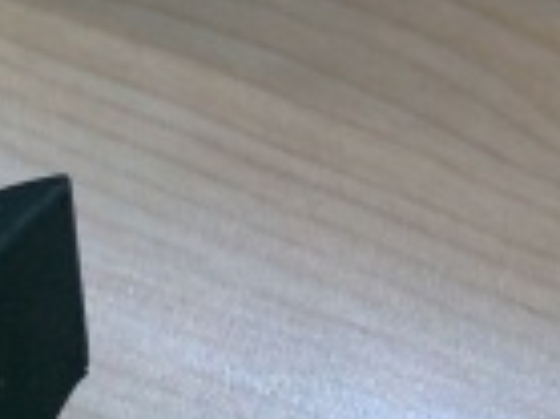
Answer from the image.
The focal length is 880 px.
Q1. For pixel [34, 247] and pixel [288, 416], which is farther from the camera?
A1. pixel [288, 416]

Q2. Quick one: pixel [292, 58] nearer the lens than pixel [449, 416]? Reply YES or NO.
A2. NO

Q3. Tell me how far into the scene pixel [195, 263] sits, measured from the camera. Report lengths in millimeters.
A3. 161 millimetres

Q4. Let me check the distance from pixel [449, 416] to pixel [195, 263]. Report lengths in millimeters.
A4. 52 millimetres

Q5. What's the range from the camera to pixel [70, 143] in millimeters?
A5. 176 millimetres

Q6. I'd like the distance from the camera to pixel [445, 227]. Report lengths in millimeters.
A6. 165 millimetres

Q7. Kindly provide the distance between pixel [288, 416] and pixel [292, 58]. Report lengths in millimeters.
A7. 80 millimetres

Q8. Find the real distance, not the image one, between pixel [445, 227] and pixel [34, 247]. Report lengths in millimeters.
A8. 94 millimetres

